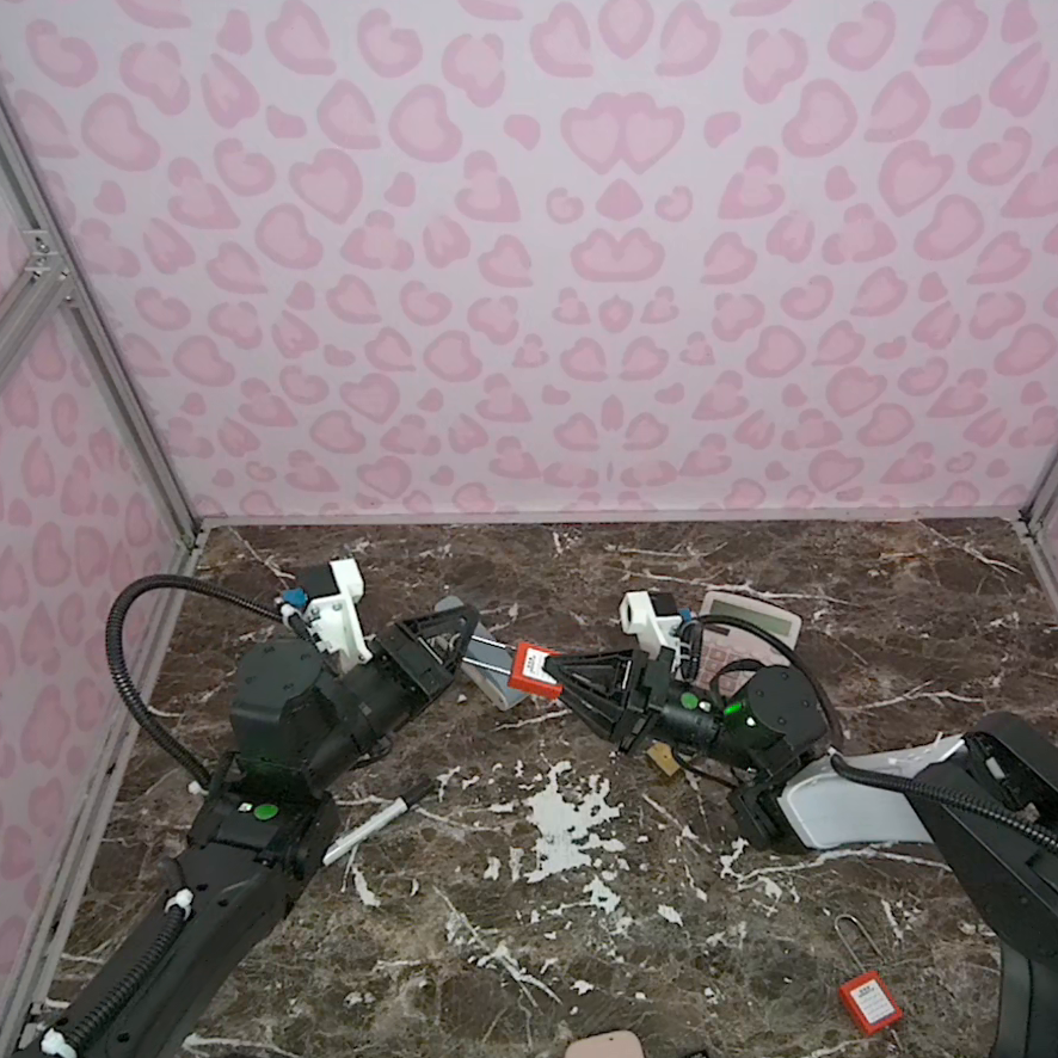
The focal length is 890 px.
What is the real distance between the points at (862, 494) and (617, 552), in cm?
36.2
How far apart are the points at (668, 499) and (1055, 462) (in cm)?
51.1
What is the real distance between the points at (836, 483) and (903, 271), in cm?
31.0
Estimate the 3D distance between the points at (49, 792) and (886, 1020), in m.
0.884
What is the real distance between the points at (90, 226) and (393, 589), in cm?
51.9
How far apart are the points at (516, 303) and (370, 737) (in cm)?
57.1
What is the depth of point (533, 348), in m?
1.069
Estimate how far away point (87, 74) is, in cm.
83.5
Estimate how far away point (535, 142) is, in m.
0.899
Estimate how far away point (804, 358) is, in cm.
108.3
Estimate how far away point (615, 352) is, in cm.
107.5
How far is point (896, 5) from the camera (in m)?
0.810
